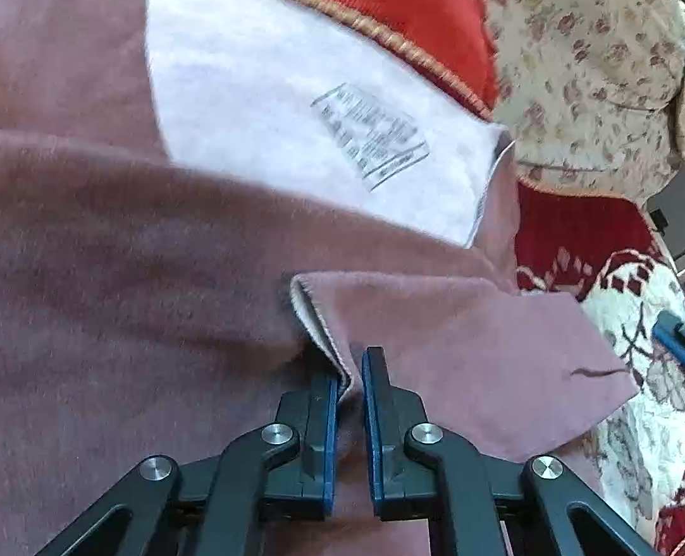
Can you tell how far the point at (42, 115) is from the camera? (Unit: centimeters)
Its depth is about 6.8 cm.
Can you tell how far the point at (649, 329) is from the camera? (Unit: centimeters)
Its depth is about 40.7 cm.
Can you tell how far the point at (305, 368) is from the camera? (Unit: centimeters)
Its depth is about 11.1 cm.
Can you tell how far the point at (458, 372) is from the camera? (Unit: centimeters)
Its depth is about 15.0 cm.
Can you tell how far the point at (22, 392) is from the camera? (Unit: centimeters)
Its depth is about 6.5 cm.
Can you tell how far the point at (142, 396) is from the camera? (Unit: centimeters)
Its depth is about 8.4 cm.
